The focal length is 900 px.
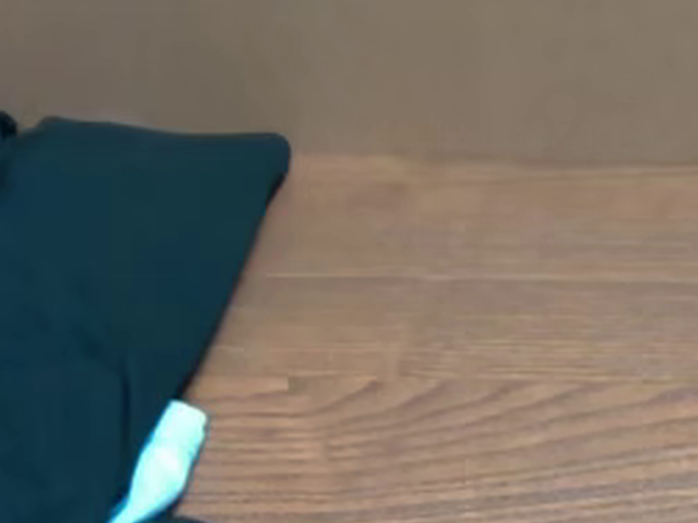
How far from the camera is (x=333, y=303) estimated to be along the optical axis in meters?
0.468

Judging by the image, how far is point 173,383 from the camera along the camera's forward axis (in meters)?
0.393

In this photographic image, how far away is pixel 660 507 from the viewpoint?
1.060 ft

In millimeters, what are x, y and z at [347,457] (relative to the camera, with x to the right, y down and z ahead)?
(1, 78, 364)

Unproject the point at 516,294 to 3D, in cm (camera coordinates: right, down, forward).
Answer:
(8.7, 1.7, 46.2)

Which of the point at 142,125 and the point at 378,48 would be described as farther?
the point at 142,125

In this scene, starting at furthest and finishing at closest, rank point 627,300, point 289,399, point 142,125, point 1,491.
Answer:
point 142,125
point 627,300
point 289,399
point 1,491

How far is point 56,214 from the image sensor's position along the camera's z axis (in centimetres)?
50.3

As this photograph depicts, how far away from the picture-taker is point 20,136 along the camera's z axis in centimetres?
60.3

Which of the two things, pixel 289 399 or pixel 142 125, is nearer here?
pixel 289 399

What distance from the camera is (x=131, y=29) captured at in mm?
609

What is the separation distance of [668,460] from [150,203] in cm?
31.1

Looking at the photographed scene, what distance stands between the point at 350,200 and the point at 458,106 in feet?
0.335

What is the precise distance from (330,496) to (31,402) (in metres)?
0.113

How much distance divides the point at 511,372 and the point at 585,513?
0.092 m

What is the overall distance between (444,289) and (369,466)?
0.449ft

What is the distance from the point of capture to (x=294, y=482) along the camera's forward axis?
1.164 ft

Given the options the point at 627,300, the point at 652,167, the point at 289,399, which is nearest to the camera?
the point at 289,399

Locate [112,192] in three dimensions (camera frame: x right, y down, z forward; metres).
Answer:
(-0.124, -0.037, 0.530)

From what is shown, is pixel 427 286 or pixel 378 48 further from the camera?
pixel 378 48

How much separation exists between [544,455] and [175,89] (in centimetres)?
38.1

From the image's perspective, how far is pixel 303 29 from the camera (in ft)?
1.935

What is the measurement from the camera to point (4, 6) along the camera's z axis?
0.615 meters
